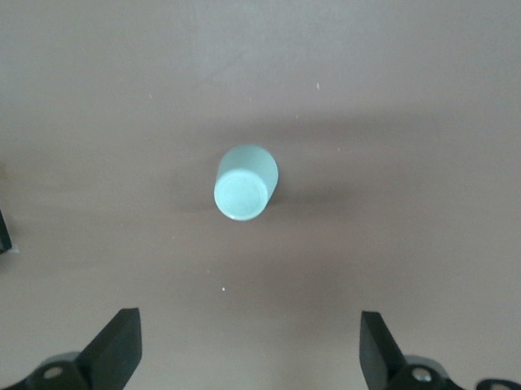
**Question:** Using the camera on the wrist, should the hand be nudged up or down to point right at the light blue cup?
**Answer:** up

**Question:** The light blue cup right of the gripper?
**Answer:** nope

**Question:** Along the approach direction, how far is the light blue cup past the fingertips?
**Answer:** 22.5 cm

